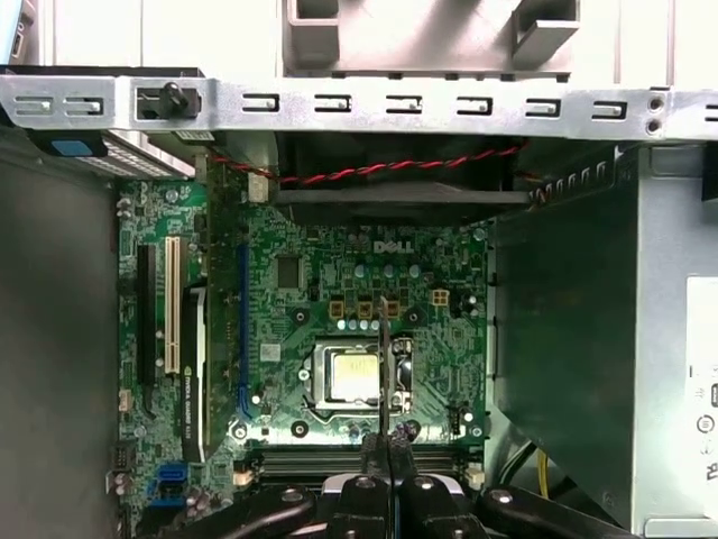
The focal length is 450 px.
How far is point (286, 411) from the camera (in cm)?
29.5
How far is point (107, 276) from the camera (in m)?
0.282
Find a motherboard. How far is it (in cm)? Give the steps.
Position in the image: (255, 313)
Edge pixels: (120, 349), (483, 355)
Size in pixels = √((483 − 120)² + (355 − 349)²) = 363 px
Actual size ≈ 24.1 cm
Depth = focal length × actual size ÷ size in pixels = 450 × 24.1 ÷ 363 = 29.9 cm
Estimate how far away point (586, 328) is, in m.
0.189
